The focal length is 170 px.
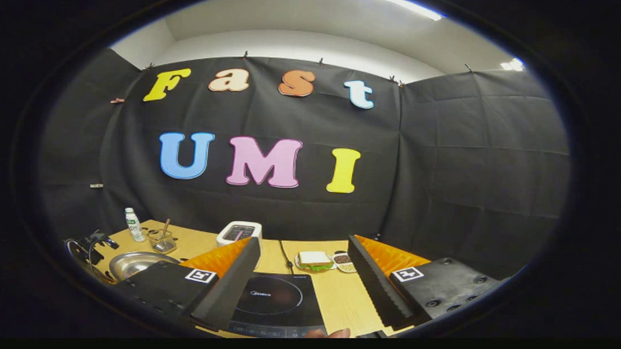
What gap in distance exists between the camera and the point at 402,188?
87.9 cm

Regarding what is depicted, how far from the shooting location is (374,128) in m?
0.90

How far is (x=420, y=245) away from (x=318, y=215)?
63.5cm

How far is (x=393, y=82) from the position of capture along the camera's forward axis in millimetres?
910

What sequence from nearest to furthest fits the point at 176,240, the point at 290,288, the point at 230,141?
the point at 290,288 < the point at 176,240 < the point at 230,141

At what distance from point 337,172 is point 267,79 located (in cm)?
71.3

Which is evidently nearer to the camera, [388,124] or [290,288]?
[290,288]

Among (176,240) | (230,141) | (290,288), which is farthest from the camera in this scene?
(230,141)

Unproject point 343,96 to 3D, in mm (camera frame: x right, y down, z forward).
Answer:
(194, -509, 855)

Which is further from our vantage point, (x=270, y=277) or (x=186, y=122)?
(x=186, y=122)

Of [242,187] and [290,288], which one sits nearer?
[290,288]

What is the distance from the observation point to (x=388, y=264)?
0.08m

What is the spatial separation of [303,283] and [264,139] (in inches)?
28.43

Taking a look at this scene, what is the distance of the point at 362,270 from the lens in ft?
0.32

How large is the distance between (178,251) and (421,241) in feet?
3.90

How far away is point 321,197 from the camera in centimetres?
86.6

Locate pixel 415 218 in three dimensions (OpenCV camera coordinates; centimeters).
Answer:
(59.3, 26.8, 77.6)

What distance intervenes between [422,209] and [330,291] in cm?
68.8

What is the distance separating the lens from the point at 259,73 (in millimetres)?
771

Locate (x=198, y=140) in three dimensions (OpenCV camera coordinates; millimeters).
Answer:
(-600, -217, 743)

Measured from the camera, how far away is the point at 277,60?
77.0 centimetres

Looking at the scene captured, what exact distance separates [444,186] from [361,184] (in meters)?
0.49

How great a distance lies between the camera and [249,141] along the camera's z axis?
78.6 centimetres
